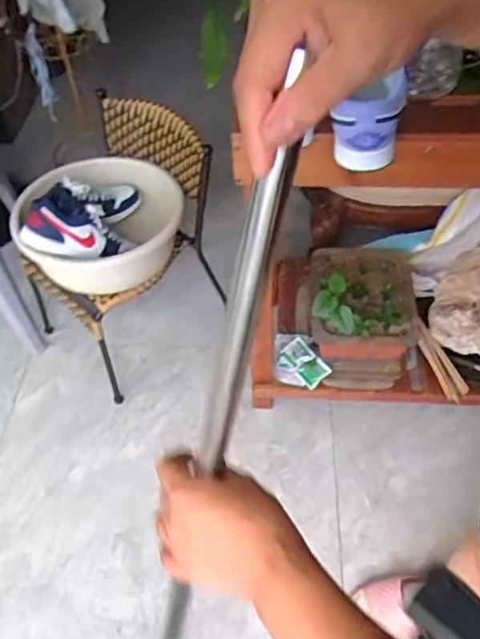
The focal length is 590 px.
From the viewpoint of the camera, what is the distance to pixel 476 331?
4.372ft

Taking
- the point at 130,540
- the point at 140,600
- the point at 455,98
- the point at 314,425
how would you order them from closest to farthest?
the point at 455,98 < the point at 140,600 < the point at 130,540 < the point at 314,425

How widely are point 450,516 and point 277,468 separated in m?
0.381

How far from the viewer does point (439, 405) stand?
4.648 feet

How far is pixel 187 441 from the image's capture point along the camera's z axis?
57.51 inches

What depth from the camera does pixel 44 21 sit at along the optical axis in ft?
5.916

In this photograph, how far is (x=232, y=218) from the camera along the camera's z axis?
1.956 m

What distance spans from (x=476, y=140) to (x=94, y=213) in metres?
0.739

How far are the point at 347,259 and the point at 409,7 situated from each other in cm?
116.5

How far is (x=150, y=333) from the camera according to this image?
1624 millimetres

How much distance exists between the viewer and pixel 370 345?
127.2 centimetres

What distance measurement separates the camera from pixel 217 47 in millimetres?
1041

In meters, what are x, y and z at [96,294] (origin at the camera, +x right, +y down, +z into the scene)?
(-0.308, -0.055, 1.267)

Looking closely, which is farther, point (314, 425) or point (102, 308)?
point (314, 425)

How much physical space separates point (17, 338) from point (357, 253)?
90.0cm

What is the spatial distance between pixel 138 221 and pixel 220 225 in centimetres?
57.4

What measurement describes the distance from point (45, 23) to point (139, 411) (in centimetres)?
123.1

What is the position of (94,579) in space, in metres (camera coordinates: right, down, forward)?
(-0.298, 0.532, 1.239)

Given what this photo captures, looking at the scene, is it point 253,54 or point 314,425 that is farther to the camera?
point 314,425

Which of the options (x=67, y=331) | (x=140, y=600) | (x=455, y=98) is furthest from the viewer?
(x=67, y=331)

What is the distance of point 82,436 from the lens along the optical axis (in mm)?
1435

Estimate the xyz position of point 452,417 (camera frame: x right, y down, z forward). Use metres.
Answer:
(0.499, 0.229, 1.408)
